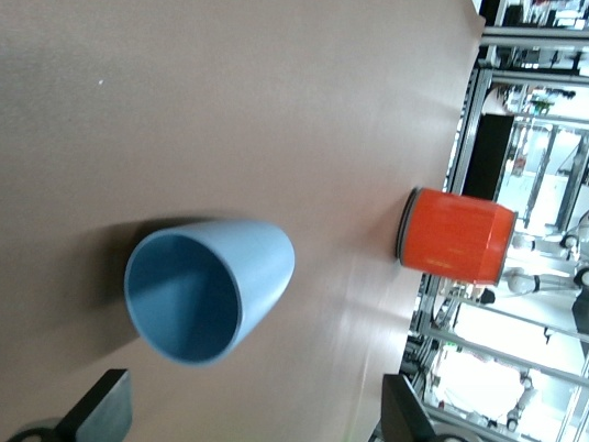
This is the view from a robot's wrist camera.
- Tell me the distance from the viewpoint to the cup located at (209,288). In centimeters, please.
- About 28.2 centimeters.
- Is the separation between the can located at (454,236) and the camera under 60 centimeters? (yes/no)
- No.
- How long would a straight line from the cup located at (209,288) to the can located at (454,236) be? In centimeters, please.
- About 66.9 centimeters.
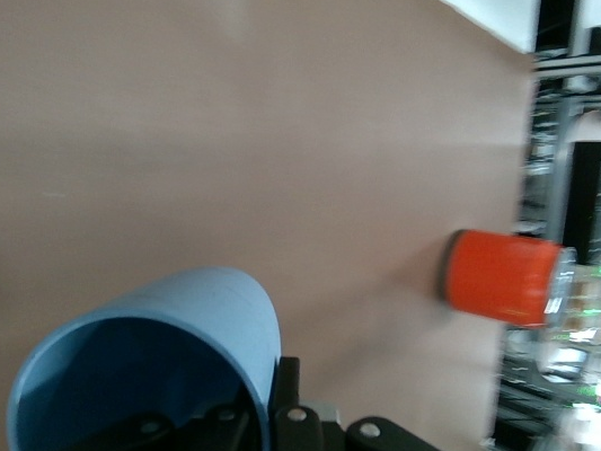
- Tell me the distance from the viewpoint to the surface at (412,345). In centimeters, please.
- About 84.7 centimeters.
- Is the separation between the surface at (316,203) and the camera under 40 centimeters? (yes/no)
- No.
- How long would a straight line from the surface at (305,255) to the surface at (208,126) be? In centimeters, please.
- About 21.4 centimeters.
